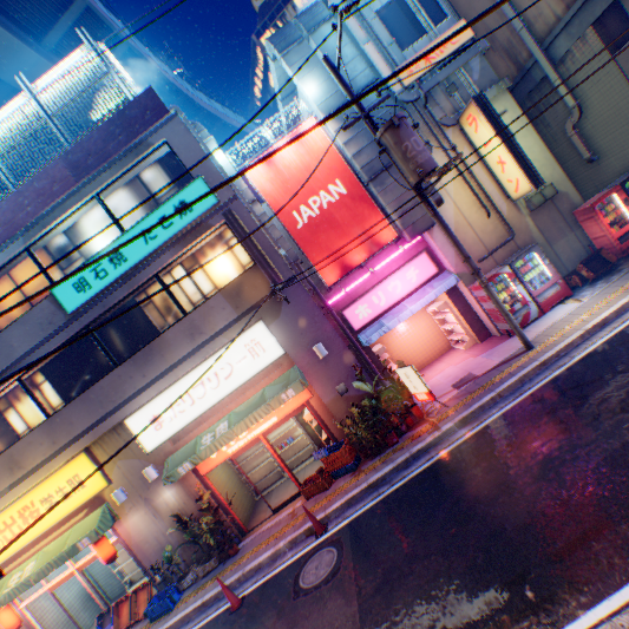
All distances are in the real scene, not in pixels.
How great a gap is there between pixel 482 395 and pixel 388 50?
11.7 meters

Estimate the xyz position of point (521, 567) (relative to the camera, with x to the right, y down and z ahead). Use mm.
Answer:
(2885, 3530, 5001)

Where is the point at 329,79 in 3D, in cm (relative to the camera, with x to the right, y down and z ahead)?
(52, -776, 1306)

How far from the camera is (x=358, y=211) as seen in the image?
1321cm

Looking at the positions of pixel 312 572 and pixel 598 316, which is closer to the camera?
pixel 312 572

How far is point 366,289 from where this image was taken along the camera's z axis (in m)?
14.0

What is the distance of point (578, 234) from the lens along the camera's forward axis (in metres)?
13.2

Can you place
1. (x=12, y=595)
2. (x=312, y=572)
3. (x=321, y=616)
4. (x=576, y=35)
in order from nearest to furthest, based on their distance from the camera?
(x=321, y=616) → (x=312, y=572) → (x=12, y=595) → (x=576, y=35)

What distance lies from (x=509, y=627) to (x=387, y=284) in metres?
10.6

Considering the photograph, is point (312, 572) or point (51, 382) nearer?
point (312, 572)

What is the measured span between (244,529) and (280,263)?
8.70 metres

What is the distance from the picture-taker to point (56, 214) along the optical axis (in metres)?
11.9

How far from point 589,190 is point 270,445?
15594 millimetres

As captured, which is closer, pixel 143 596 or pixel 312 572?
pixel 312 572

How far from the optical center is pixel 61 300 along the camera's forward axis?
11.8m

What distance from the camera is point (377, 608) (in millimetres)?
5982

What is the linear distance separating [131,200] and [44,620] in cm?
1461

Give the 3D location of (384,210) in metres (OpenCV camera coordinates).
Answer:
(2.55, -3.74, 13.96)

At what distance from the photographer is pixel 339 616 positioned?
636cm

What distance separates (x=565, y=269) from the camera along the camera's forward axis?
13.2 meters

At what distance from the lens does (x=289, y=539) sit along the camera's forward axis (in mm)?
9695

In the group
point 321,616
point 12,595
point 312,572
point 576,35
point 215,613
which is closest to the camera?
point 321,616

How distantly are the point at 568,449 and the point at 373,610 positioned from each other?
4371 millimetres
